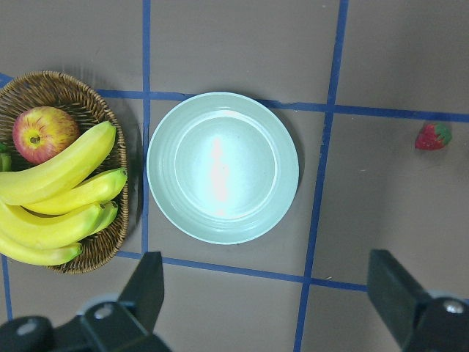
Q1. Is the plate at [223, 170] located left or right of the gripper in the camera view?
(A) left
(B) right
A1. (A) left

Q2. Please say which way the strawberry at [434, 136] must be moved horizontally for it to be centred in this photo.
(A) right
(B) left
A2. (B) left

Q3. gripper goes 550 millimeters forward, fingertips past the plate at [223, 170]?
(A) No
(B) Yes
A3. (B) Yes

